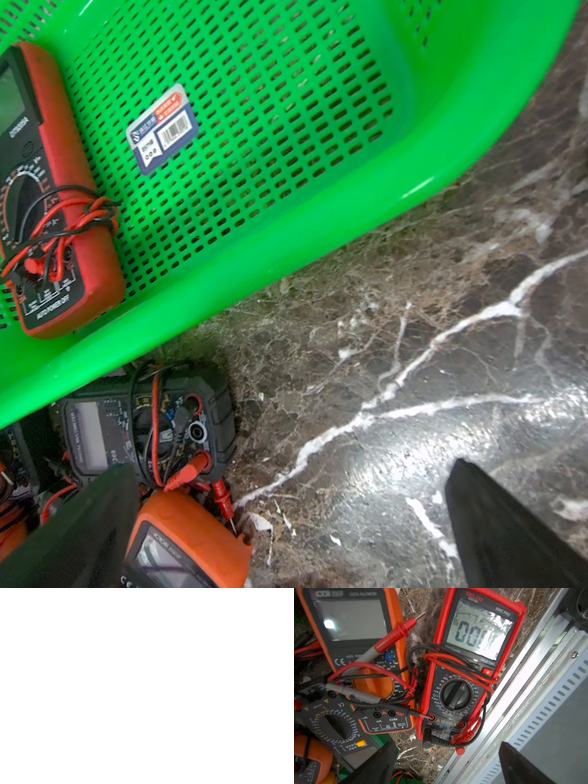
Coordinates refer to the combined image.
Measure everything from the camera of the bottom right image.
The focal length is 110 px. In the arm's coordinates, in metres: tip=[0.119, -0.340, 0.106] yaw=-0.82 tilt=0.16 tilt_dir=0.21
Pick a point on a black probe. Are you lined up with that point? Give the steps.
Black probe: at (402, 709)
Spot straight below the gripper: (444, 718)
Error right in the image ≈ -0.049 m
Error up in the image ≈ 0.012 m
Image right, in the arm's axes = (cos(yaw), sin(yaw)) = (cos(-0.82), sin(-0.82)) = (0.682, -0.731)
Image up, in the arm's axes = (-sin(yaw), cos(yaw)) = (0.731, 0.682)
Move = error right × image right + error up × image up = -0.049 × (0.682, -0.731) + 0.012 × (0.731, 0.682) = (-0.025, 0.044) m
New position = tip + move = (0.119, -0.340) + (-0.025, 0.044) = (0.094, -0.296) m
Distance to move = √((-0.025)² + 0.044²) = 0.051 m
Lined up (within 0.02 m)? 0.051 ≥ 0.02, so no
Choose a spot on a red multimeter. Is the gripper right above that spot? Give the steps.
Red multimeter: at (464, 669)
Spot straight below the gripper: (444, 718)
Error right in the image ≈ 0.021 m
Error up in the image ≈ 0.056 m
Image right, in the arm's axes = (cos(yaw), sin(yaw)) = (cos(-0.82), sin(-0.82)) = (0.682, -0.731)
Image up, in the arm's axes = (-sin(yaw), cos(yaw)) = (0.731, 0.682)
Move = error right × image right + error up × image up = 0.021 × (0.682, -0.731) + 0.056 × (0.731, 0.682) = (0.055, 0.023) m
New position = tip + move = (0.119, -0.340) + (0.055, 0.023) = (0.174, -0.317) m
Distance to move = √(0.055² + 0.023²) = 0.060 m
Lined up (within 0.02 m)? 0.060 ≥ 0.02, so no
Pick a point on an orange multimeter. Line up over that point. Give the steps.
Orange multimeter: at (361, 655)
Spot straight below the gripper: (444, 718)
Error right in the image ≈ -0.080 m
Error up in the image ≈ 0.070 m
Image right, in the arm's axes = (cos(yaw), sin(yaw)) = (cos(-0.82), sin(-0.82)) = (0.682, -0.731)
Image up, in the arm's axes = (-sin(yaw), cos(yaw)) = (0.731, 0.682)
Move = error right × image right + error up × image up = -0.080 × (0.682, -0.731) + 0.070 × (0.731, 0.682) = (-0.003, 0.106) m
New position = tip + move = (0.119, -0.340) + (-0.003, 0.106) = (0.116, -0.234) m
Distance to move = √((-0.003)² + 0.106²) = 0.106 m
Already lined up (within 0.02 m)? 0.106 ≥ 0.02, so no
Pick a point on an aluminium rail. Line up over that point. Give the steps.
Aluminium rail: at (514, 689)
Spot straight below the gripper: (444, 718)
Error right in the image ≈ 0.124 m
Error up in the image ≈ 0.010 m
Image right, in the arm's axes = (cos(yaw), sin(yaw)) = (cos(-0.82), sin(-0.82)) = (0.682, -0.731)
Image up, in the arm's axes = (-sin(yaw), cos(yaw)) = (0.731, 0.682)
Move = error right × image right + error up × image up = 0.124 × (0.682, -0.731) + 0.010 × (0.731, 0.682) = (0.092, -0.084) m
New position = tip + move = (0.119, -0.340) + (0.092, -0.084) = (0.211, -0.424) m
Distance to move = √(0.092² + (-0.084)²) = 0.125 m
Already lined up (within 0.02 m)? 0.125 ≥ 0.02, so no
